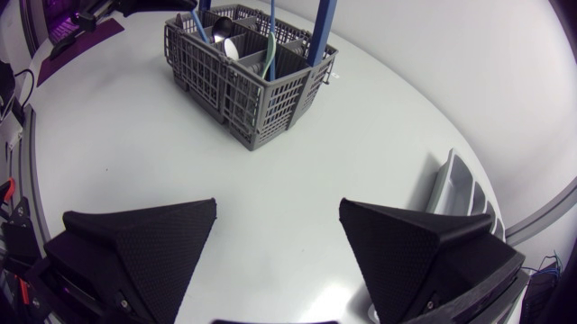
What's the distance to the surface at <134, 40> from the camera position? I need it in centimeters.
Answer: 38.3 cm
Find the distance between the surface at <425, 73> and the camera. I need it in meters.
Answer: 0.497 m
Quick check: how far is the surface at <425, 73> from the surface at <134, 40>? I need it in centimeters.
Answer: 85.5 cm
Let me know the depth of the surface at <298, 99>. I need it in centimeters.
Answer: 24.2 cm
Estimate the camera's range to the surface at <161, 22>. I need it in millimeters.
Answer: 455 mm
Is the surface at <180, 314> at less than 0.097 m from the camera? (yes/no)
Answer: no
